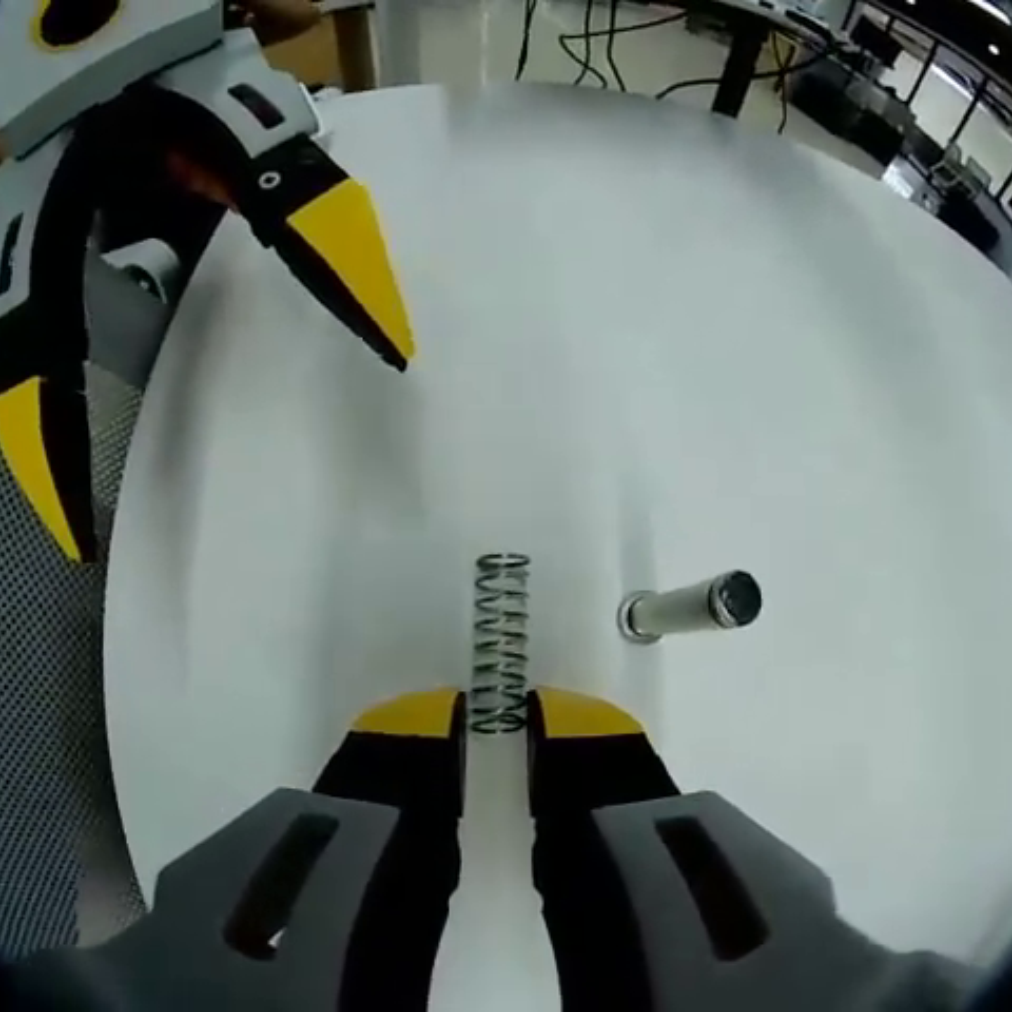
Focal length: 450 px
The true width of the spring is 0.015 meters.
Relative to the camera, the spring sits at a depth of 0.123 meters.
